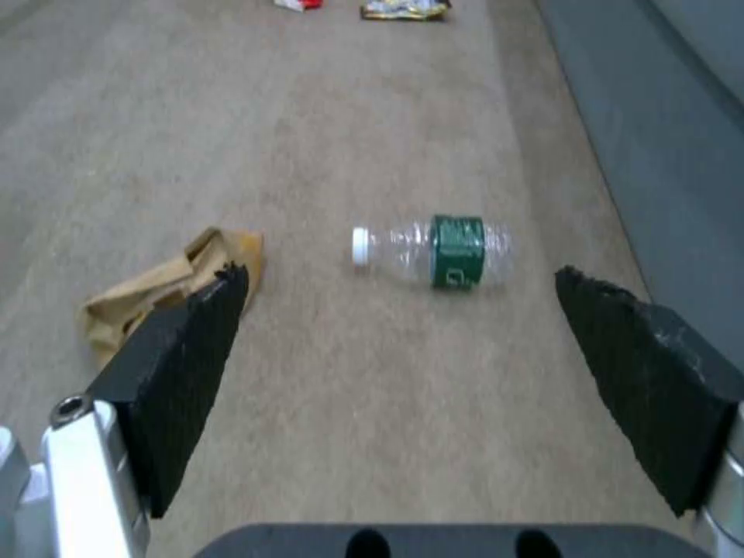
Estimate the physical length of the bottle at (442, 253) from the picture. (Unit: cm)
Along its longest axis, the bottle at (442, 253) measures 17.2 centimetres.
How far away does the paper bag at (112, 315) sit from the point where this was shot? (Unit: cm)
From the lens, the paper bag at (112, 315) is about 33.1 centimetres away.
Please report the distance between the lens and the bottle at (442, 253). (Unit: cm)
The z-distance from the camera to the bottle at (442, 253) is 39.7 centimetres.
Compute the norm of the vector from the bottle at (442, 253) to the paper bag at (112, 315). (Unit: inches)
A straight line from the bottle at (442, 253) to the paper bag at (112, 315) would be 12.3 inches long.
